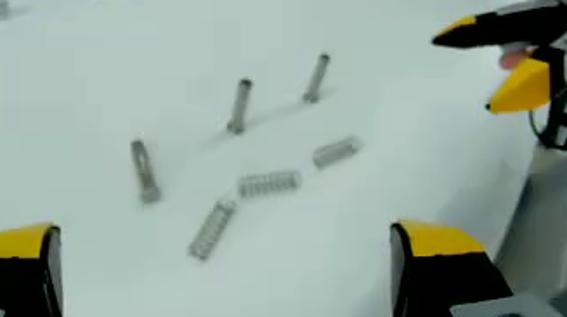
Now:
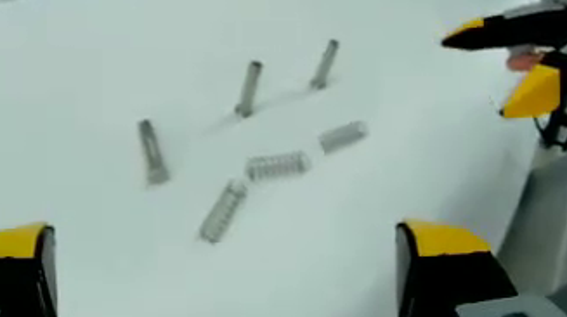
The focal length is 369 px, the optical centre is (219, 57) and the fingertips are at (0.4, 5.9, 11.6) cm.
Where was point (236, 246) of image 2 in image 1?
[229, 263]
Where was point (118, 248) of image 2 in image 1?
[113, 265]
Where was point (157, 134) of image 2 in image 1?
[150, 154]
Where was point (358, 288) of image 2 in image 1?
[355, 295]
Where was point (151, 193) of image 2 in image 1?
[145, 212]
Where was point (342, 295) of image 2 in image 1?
[339, 301]
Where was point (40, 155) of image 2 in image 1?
[37, 173]
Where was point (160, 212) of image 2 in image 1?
[153, 230]
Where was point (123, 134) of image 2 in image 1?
[118, 153]
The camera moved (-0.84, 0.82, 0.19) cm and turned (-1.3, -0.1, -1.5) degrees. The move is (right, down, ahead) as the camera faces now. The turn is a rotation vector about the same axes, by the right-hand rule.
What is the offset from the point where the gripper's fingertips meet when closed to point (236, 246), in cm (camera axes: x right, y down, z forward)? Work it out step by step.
In image 1: (229, 263)
Lens distortion: too large to triangulate
Depth by eye ≈ 23.3 cm
Right of the camera ≈ 1.2 cm
Down from the camera ≈ 13.3 cm
Offset = (right, down, depth) − fingertips = (1.2, 13.3, 23.3) − (0.4, 5.9, 11.6) = (0.8, 7.4, 11.7) cm
Between the fingers? no
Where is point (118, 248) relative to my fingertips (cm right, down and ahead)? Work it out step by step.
In image 1: (113, 265)
Lens distortion: too large to triangulate
Depth by eye ≈ 21.7 cm
Right of the camera ≈ -6.8 cm
Down from the camera ≈ 12.9 cm
Offset = (right, down, depth) − fingertips = (-6.8, 12.9, 21.7) − (0.4, 5.9, 11.6) = (-7.2, 7.0, 10.1) cm
Between the fingers? no
